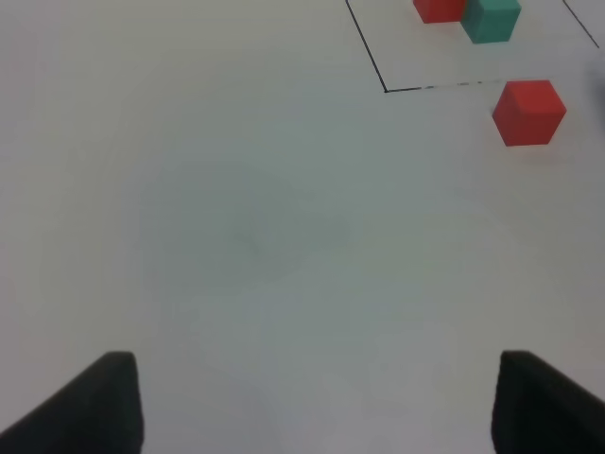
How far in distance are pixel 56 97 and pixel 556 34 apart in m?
0.494

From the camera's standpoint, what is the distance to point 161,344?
380mm

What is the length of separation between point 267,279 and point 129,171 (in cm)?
15.2

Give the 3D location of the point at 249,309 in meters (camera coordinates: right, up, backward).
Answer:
(-0.036, -0.059, -0.397)

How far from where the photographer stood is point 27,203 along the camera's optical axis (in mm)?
445

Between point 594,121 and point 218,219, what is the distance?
0.347 meters

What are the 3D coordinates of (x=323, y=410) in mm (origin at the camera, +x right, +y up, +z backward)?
(14, -115, -358)

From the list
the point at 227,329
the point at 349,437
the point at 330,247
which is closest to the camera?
the point at 349,437

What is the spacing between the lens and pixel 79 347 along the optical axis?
376 millimetres

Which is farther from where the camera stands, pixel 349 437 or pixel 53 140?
pixel 53 140

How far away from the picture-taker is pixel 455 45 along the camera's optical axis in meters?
0.582

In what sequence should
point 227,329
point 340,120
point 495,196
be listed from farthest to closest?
1. point 340,120
2. point 495,196
3. point 227,329

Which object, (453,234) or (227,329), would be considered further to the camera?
(453,234)

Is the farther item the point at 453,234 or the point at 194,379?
the point at 453,234

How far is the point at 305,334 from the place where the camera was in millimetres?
388

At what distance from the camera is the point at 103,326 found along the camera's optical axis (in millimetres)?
386

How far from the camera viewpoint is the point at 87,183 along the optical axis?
459 millimetres

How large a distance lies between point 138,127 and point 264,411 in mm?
272

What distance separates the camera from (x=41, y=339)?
14.92 inches

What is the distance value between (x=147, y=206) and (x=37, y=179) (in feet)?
0.307

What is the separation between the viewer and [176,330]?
1.266 ft

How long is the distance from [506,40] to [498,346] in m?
0.343

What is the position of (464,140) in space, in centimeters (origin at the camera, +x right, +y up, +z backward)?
(14.2, 7.3, -50.2)
